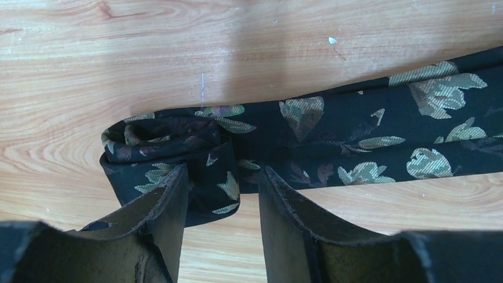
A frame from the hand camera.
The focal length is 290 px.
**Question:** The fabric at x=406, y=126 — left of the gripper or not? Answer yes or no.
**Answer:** no

